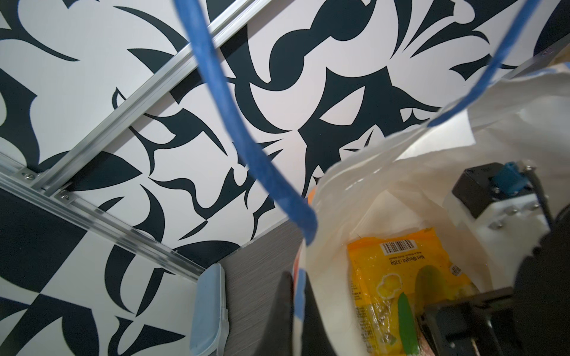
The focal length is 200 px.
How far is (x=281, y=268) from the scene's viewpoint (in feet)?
1.482

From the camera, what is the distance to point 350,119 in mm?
460

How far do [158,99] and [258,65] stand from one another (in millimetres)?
189

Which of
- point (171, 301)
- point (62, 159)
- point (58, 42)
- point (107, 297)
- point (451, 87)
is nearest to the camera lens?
point (58, 42)

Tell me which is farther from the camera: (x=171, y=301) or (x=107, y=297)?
(x=171, y=301)

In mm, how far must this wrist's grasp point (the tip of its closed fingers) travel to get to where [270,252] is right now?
432

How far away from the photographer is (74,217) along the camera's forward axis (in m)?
0.395

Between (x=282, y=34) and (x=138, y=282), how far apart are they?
1.899ft

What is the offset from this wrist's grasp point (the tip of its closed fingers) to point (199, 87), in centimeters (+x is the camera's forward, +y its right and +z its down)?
(26.5, -16.4, -19.4)

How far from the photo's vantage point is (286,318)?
67mm

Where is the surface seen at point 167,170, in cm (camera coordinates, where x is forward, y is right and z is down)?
(42.0, -26.1, -0.2)

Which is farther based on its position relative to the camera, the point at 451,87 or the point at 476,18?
the point at 451,87

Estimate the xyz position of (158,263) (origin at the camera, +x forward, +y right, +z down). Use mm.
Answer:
(497, -330, 215)

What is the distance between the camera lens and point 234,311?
445 millimetres

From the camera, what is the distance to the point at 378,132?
48.9 centimetres

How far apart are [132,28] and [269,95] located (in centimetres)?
22.9

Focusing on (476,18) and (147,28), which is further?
(476,18)

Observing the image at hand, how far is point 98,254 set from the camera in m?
0.409

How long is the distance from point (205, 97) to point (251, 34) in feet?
0.436

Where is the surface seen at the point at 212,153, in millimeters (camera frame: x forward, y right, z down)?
(427, -168, -37)

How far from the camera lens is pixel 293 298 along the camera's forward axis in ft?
0.248

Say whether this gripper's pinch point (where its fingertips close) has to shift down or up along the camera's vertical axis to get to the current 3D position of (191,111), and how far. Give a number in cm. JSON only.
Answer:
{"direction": "up", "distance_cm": 15.7}

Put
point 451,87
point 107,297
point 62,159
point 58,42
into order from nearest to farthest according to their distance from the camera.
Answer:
1. point 58,42
2. point 62,159
3. point 107,297
4. point 451,87

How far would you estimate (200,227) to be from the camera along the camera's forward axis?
0.515 m

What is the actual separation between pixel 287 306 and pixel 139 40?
40.9 centimetres

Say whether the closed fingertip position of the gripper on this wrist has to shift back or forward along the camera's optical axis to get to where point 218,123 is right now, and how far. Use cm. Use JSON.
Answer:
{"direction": "forward", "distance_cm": 30.4}

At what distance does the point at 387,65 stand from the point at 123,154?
0.555 meters
